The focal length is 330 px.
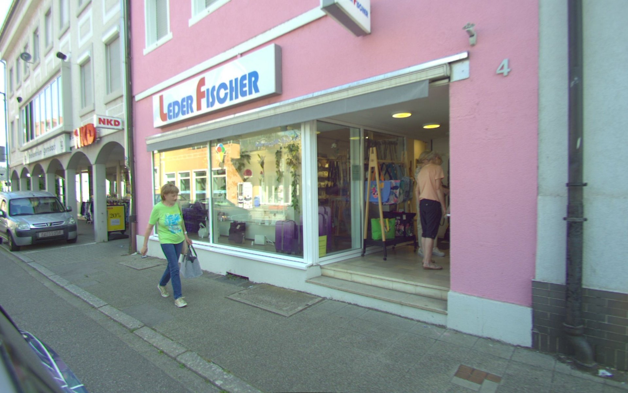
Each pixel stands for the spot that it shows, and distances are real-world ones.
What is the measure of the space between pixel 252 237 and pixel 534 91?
5.42 m

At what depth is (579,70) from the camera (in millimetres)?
2587

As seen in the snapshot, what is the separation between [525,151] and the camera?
115 inches

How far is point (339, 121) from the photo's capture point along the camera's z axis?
510 cm

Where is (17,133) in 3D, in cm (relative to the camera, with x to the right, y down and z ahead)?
(-1715, -356, 1916)

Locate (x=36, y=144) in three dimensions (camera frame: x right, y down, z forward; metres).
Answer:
(-12.05, -2.20, 14.44)

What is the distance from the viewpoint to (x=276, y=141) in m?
6.62

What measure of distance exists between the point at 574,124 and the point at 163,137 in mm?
7071

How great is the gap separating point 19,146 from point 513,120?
965 inches

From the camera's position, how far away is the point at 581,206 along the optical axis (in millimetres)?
2605

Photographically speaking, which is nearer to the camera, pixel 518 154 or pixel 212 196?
pixel 518 154

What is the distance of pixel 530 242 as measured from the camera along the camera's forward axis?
2933mm

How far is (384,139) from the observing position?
729cm

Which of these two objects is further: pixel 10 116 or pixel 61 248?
pixel 10 116

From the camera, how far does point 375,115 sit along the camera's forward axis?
16.5 ft

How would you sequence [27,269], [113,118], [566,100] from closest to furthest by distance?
[566,100] → [27,269] → [113,118]

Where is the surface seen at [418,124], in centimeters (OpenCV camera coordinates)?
(192, -121, 576)

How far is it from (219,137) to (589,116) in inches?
197

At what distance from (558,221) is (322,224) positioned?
9.24 feet

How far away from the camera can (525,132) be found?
115 inches

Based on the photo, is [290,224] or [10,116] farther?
[10,116]

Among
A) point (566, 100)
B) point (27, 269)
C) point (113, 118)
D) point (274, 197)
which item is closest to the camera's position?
point (566, 100)

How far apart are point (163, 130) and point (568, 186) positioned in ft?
24.1
